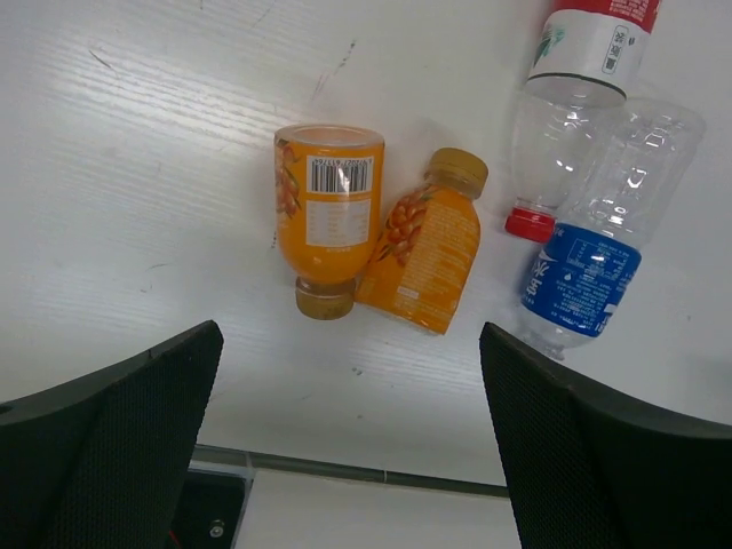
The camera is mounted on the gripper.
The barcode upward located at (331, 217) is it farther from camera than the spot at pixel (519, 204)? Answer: no
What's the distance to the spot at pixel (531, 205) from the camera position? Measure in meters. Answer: ~0.303 m
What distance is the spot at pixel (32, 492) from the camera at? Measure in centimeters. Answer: ~6.7 cm
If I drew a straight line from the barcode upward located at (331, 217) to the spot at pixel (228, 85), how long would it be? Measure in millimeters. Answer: ~114 mm
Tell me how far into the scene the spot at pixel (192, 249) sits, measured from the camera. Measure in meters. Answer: ~0.299 m
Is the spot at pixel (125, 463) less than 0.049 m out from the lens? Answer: no
